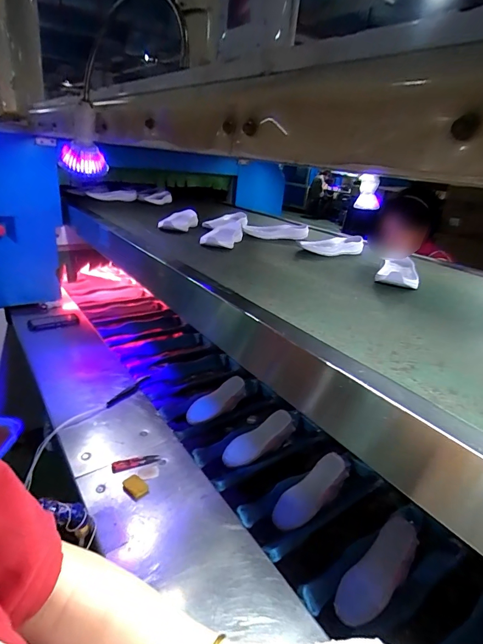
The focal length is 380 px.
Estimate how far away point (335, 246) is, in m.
1.089
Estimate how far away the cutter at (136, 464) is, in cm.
83.8
